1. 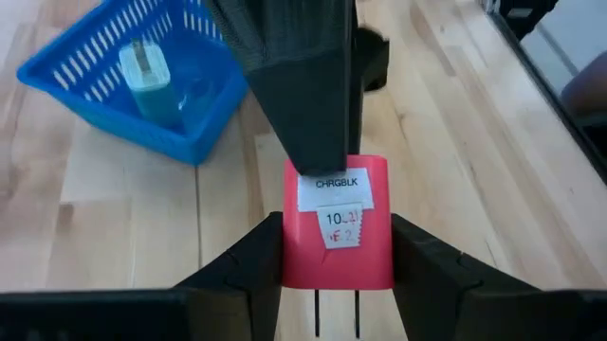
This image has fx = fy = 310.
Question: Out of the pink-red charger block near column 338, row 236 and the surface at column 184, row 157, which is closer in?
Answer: The pink-red charger block near column 338, row 236.

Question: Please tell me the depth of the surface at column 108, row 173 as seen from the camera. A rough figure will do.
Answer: ~8 inches.

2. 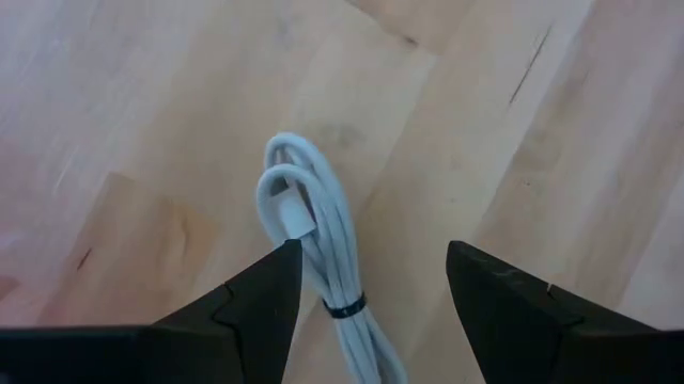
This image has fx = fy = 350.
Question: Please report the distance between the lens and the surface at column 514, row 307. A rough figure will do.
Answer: ~3 inches.

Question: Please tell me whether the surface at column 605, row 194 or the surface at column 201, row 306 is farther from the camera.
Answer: The surface at column 605, row 194.

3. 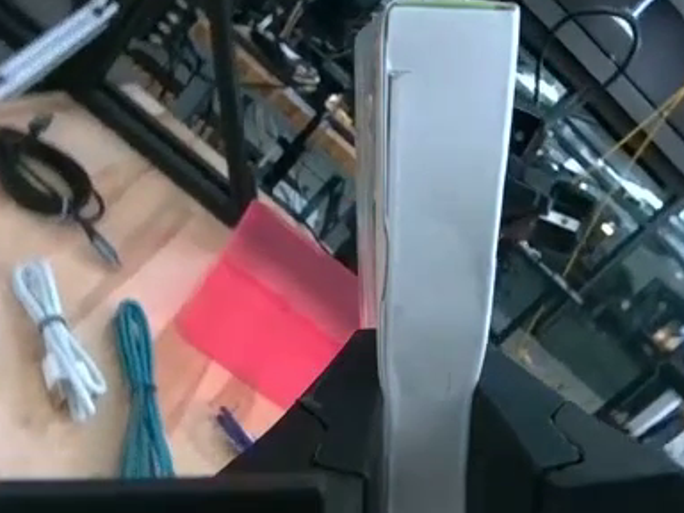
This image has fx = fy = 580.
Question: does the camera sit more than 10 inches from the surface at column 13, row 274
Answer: Yes.

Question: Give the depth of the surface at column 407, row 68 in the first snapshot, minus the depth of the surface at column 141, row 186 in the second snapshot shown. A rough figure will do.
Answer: 8 inches.

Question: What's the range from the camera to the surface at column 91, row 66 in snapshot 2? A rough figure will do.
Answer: ~4 inches.

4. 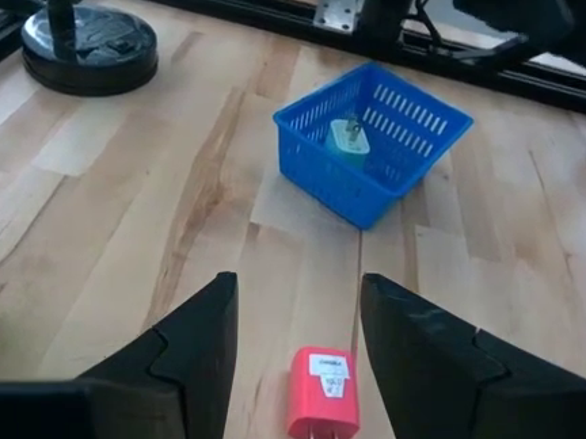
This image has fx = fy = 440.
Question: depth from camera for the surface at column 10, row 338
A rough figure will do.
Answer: ~9 inches.

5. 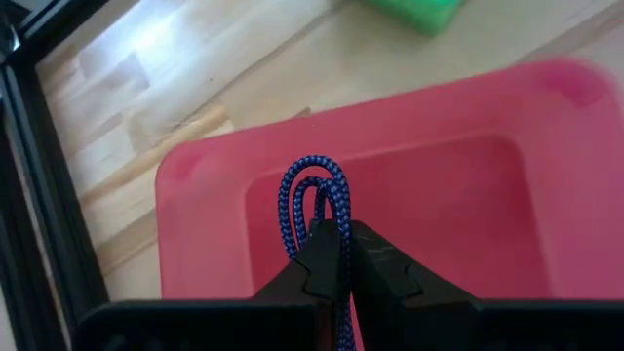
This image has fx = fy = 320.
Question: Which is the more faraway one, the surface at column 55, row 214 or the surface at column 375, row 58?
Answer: The surface at column 55, row 214.

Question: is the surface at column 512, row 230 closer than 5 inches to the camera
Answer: No.

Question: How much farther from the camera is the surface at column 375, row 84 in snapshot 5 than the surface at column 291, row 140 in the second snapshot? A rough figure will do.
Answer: 3 inches.

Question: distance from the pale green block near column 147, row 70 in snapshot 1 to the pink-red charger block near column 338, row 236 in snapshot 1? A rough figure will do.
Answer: ~7 inches.

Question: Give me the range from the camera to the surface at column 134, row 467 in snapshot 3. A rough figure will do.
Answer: ~12 inches.

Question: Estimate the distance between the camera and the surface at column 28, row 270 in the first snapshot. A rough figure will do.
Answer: ~7 inches.

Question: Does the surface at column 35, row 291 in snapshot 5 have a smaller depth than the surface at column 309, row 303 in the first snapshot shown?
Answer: No.

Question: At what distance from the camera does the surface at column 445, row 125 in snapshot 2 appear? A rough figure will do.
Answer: ~5 inches.

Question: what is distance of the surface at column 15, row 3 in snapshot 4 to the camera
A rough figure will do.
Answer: ~16 inches.

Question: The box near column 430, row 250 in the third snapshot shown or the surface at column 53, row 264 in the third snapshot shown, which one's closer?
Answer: The box near column 430, row 250 in the third snapshot shown.

